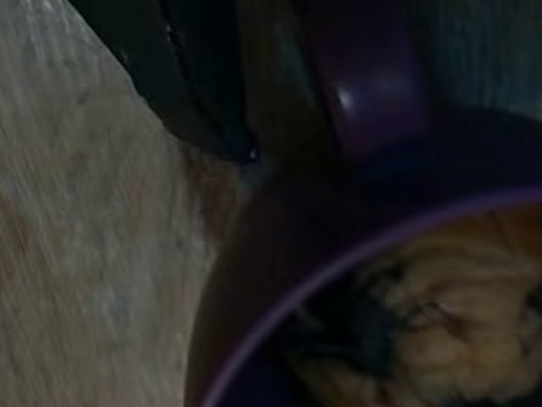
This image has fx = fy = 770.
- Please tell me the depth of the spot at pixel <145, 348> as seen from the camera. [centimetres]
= 17.6
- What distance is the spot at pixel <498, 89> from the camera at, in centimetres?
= 15.4
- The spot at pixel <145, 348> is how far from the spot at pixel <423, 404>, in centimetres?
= 7.1
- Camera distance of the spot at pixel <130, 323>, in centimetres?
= 17.1
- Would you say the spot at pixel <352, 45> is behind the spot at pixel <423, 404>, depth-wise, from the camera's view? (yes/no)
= no
